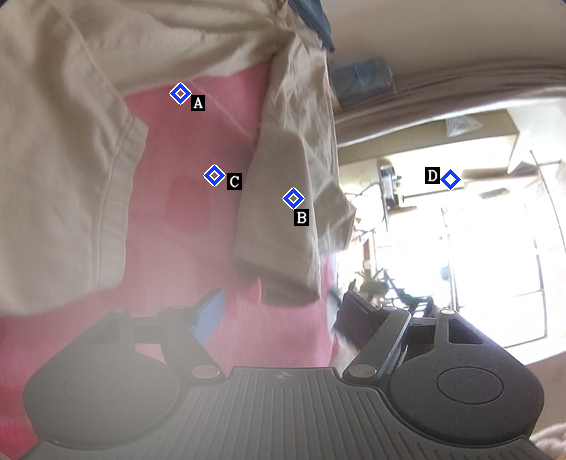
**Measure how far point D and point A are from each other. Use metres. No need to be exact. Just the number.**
2.44

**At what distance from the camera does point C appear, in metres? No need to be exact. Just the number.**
0.21

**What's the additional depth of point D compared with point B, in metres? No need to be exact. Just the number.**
1.78

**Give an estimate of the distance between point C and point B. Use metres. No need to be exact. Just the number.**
0.07

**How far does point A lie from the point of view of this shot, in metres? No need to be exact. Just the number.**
0.18

